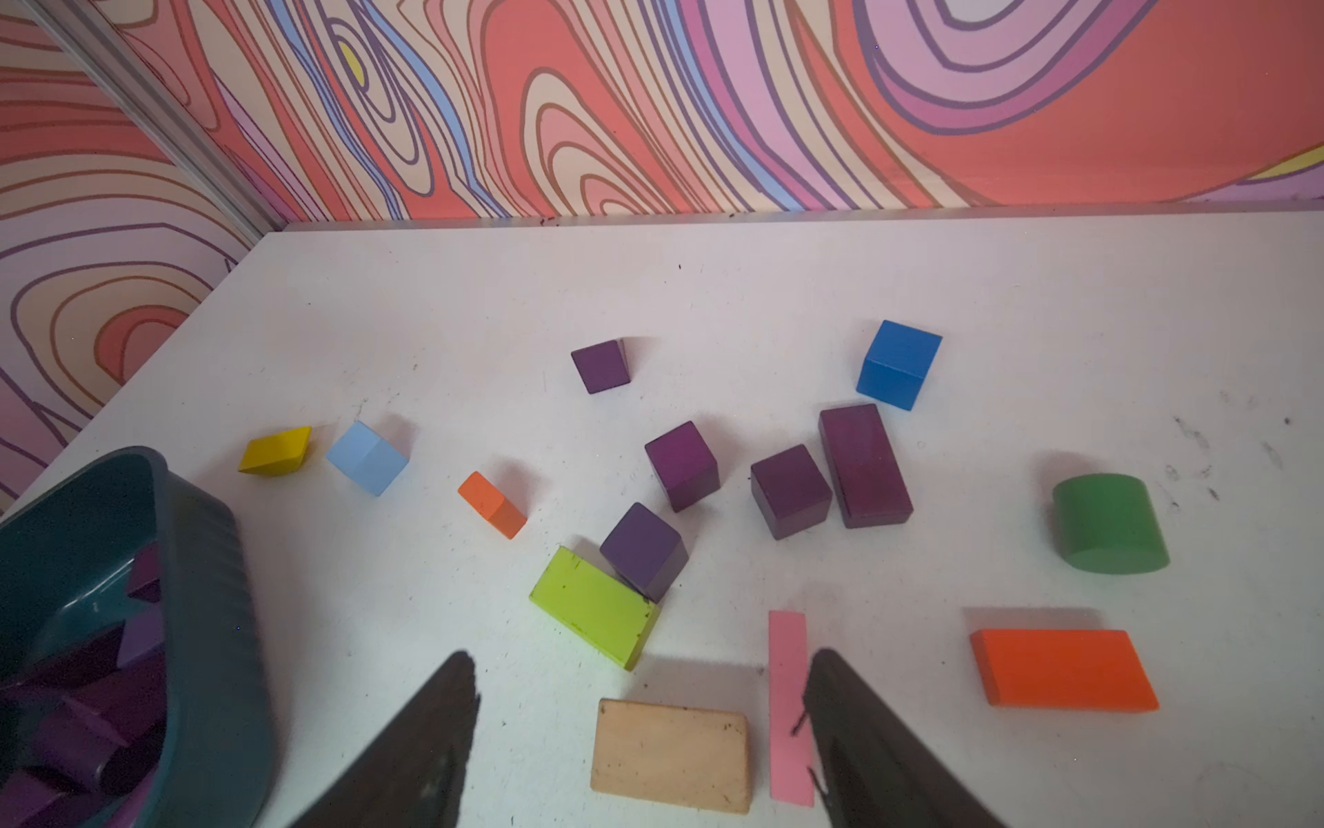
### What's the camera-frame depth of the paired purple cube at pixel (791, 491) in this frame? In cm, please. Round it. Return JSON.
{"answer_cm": 23}

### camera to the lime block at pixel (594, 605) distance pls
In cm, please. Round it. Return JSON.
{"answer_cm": 23}

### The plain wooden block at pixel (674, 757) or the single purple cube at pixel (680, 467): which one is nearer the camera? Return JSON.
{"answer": "plain wooden block"}

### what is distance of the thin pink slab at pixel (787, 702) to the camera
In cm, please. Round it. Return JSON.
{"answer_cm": 18}

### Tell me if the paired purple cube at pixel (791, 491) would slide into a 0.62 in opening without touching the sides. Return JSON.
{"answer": false}

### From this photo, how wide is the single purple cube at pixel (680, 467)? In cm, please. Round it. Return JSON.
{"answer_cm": 3}

